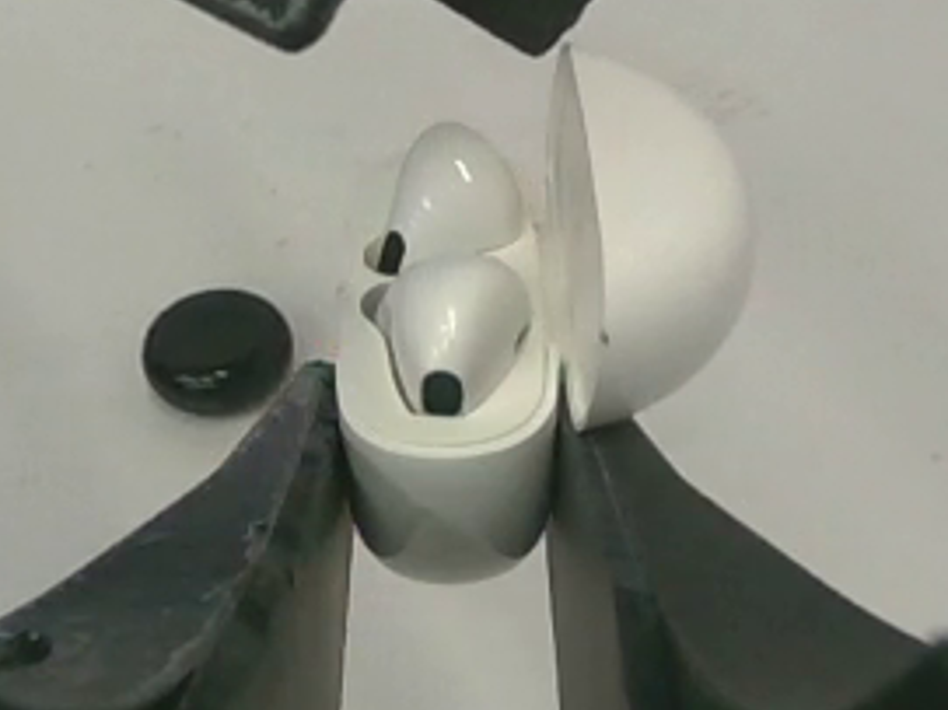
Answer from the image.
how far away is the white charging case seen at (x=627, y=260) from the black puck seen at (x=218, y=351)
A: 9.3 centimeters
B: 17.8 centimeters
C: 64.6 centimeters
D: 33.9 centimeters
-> D: 33.9 centimeters
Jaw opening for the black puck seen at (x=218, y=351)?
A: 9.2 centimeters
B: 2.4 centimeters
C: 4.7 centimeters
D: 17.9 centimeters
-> C: 4.7 centimeters
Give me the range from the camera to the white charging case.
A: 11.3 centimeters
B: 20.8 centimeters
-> A: 11.3 centimeters
